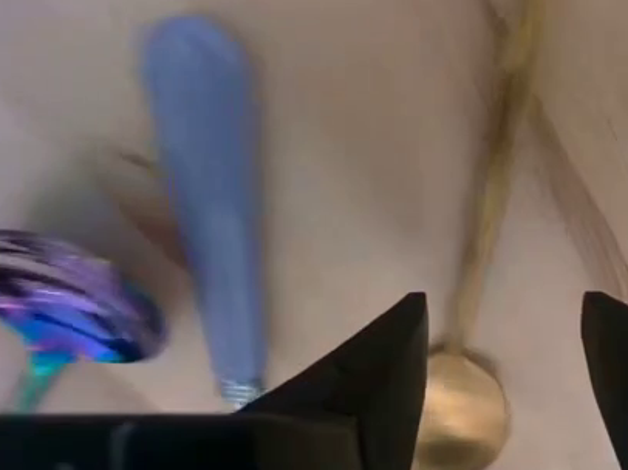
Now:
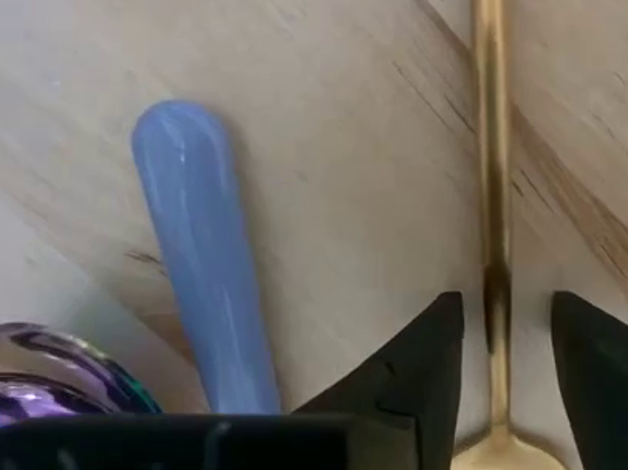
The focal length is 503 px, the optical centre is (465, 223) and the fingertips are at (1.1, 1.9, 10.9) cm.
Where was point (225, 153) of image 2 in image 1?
[243, 83]
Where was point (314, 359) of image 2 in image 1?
[303, 272]
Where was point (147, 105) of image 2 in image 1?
[160, 15]
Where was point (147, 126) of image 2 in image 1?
[160, 40]
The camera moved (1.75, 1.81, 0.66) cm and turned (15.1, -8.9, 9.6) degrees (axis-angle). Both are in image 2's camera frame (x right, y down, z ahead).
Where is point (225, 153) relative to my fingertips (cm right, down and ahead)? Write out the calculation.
Same point in image 1: (243, 83)
Lens distortion: small
Without the rotation = (243, 83) rotated by (-15.1, 8.9, -9.6) degrees = (328, 252)
Shift in x = 328 - 225 = 103 px
Pixels from centre = 328 - 465 = -137 px
Depth = (focal length · move right - pixels from centre · move ahead) / shift = (503 · 1.75 - (-137) · 0.66) / 103 = (880.25 - (-90.42)) / 103 = 970.67 / 103 = 9.4 cm
Right of the camera = (x - centre x) · depth / focal length = (225 - 465) · 9.4 / 503 = -4.5 cm
Down from the camera = (y - centre y) · depth / focal length = (153 - 223) · 9.4 / 503 = -1.3 cm
From the fingertips = (right, down, depth) - fingertips = (-4.5, -1.3, 9.4) - (1.1, 1.9, 10.9) = (-5.6, -3.2, -1.5) cm
Between the fingers? no
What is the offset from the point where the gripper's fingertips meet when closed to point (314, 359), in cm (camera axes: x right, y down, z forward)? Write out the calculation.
Same point in image 1: (303, 272)
Lens distortion: small
Without the rotation = (303, 272) rotated by (-15.1, 8.9, -9.6) degrees = (400, 429)
Shift in x = 400 - 314 = 86 px
Pixels from centre = 400 - 465 = -65 px
Depth = (focal length · move right - pixels from centre · move ahead) / shift = (503 · 1.75 - (-65) · 0.66) / 86 = (880.25 - (-42.9)) / 86 = 923.15 / 86 = 10.7 cm
Right of the camera = (x - centre x) · depth / focal length = (314 - 465) · 10.7 / 503 = -3.2 cm
Down from the camera = (y - centre y) · depth / focal length = (359 - 223) · 10.7 / 503 = 2.9 cm
From the fingertips = (right, down, depth) - fingertips = (-3.2, 2.9, 10.7) - (1.1, 1.9, 10.9) = (-4.3, 1.0, -0.2) cm
Between the fingers? maybe
